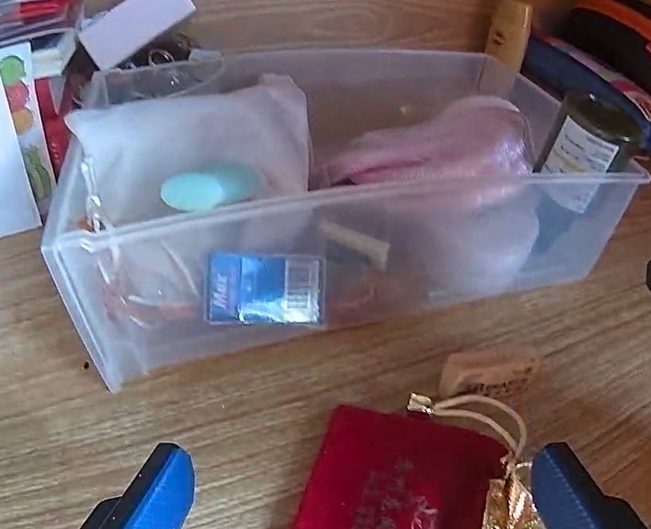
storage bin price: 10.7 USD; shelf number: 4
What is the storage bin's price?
10.7 USD
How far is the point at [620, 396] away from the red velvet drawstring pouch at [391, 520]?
About 12.7 cm
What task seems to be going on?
Probably sorting or tidying small items
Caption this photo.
A clear plastic bin of assorted items sits on a wooden surface behind a red drawstring pouch.
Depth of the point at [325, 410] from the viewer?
About 18.1 cm
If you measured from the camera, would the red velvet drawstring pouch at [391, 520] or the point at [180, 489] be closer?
The point at [180, 489]
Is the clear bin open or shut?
Open, with no lid on
